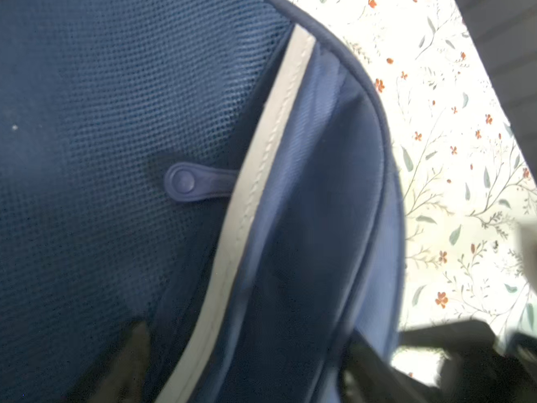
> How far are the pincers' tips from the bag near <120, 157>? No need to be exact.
About 0.07 meters.
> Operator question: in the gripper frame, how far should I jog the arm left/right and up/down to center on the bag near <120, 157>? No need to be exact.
Left: 0.04 meters, up: 0.05 meters.
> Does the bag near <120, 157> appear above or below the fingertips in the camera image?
Above.
